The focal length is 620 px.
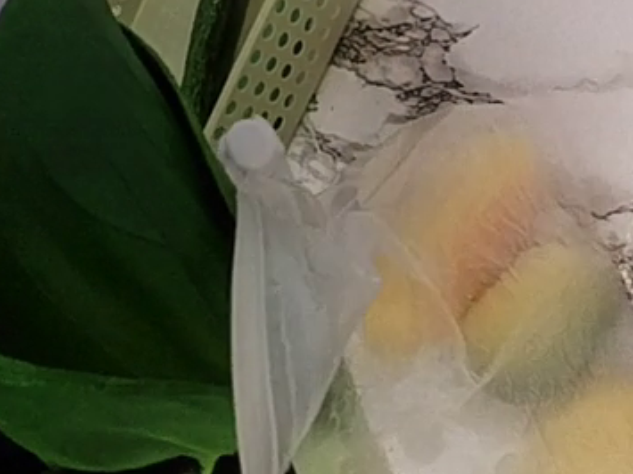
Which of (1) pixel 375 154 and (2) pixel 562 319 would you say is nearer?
(2) pixel 562 319

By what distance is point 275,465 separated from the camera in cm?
8.4

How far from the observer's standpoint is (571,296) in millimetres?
269

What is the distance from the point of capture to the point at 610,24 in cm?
28.2

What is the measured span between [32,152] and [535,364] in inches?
9.05

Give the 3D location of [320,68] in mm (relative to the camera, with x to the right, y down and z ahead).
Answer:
(3, -101, 361)

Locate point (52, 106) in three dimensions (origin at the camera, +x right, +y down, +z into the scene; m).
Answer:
(-0.046, -0.023, 0.100)

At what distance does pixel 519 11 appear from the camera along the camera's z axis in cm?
30.8

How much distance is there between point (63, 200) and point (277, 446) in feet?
0.179

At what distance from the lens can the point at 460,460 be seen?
0.834 ft

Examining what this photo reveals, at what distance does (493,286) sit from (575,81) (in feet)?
0.377

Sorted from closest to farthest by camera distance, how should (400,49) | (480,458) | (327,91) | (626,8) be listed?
(480,458) → (626,8) → (400,49) → (327,91)

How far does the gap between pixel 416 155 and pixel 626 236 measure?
0.119 metres

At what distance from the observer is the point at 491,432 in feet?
0.838

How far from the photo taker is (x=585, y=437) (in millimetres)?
246

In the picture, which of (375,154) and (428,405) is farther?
(375,154)

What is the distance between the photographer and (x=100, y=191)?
0.101m

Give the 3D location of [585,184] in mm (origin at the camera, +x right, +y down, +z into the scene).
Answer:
(135, -23, 289)

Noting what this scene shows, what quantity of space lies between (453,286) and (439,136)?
0.090 m

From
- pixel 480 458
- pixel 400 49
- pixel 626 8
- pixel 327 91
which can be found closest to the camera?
pixel 480 458

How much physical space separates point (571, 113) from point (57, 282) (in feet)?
0.888

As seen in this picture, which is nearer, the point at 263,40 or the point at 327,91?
the point at 263,40

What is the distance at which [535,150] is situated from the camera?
303 mm
